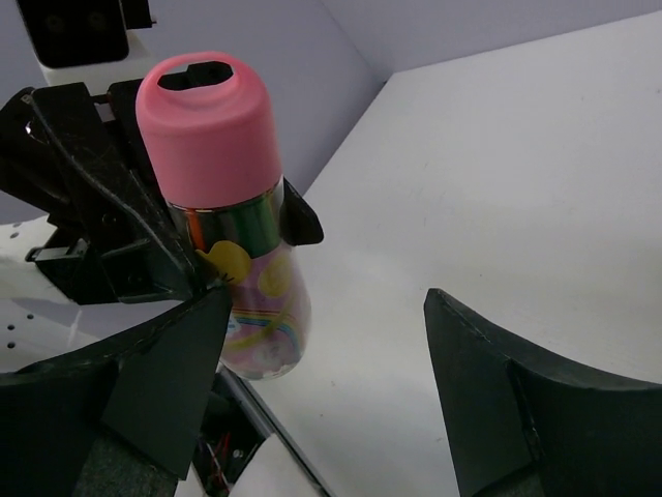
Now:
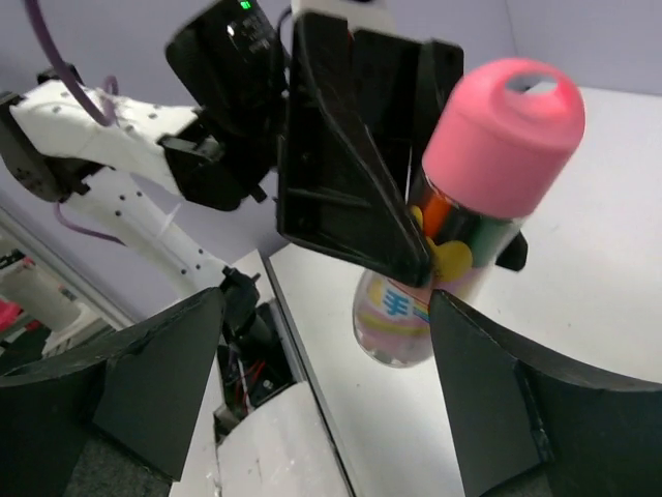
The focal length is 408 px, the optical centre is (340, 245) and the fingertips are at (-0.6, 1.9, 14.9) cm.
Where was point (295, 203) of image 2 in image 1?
[115, 265]
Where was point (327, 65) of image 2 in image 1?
[75, 131]
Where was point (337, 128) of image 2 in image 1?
[97, 183]
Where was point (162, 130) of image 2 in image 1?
[30, 246]
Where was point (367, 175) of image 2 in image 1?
[132, 215]
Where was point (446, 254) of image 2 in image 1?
[217, 257]
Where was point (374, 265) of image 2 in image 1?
[179, 295]
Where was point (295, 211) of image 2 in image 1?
[122, 273]
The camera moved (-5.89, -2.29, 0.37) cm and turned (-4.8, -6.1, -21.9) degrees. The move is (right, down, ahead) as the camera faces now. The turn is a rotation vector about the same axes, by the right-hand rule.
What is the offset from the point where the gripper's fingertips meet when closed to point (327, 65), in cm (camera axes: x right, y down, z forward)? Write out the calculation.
In image 1: (75, 131)
Lens distortion: small
Corrected for the turn = (75, 131) rotated by (4.8, 6.1, 21.9) degrees = (189, 19)
Parallax in x = 189 - 327 = -138 px
Pixels from centre = 189 - 340 = -151 px
Depth = (focal length · move right - pixels from centre · move ahead) / parallax = (408 · (-5.89) - (-151) · 0.37) / (-138) = (-2403.12 - (-55.87)) / (-138) = -2347.25 / (-138) = 17.0 cm
Right of the camera = (x - centre x) · depth / focal length = (327 - 340) · 17.0 / 408 = -0.5 cm
Down from the camera = (y - centre y) · depth / focal length = (65 - 245) · 17.0 / 408 = -7.5 cm
From the fingertips = (right, down, depth) - fingertips = (-0.5, -7.5, 17.0) - (-0.6, 1.9, 14.9) = (0.1, -9.4, 2.1) cm
Between the fingers? no
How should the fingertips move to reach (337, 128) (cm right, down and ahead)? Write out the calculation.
In image 1: (97, 183)
Lens distortion: small
Corrected for the turn = (97, 183) rotated by (4.8, 6.1, 21.9) degrees = (191, 76)
Parallax in x = 191 - 337 = -146 px
Pixels from centre = 191 - 340 = -149 px
Depth = (focal length · move right - pixels from centre · move ahead) / parallax = (408 · (-5.89) - (-149) · 0.37) / (-146) = (-2403.12 - (-55.13)) / (-146) = -2347.99 / (-146) = 16.1 cm
Right of the camera = (x - centre x) · depth / focal length = (337 - 340) · 16.1 / 408 = -0.1 cm
Down from the camera = (y - centre y) · depth / focal length = (128 - 245) · 16.1 / 408 = -4.6 cm
From the fingertips = (right, down, depth) - fingertips = (-0.1, -4.6, 16.1) - (-0.6, 1.9, 14.9) = (0.5, -6.5, 1.2) cm
Between the fingers? no
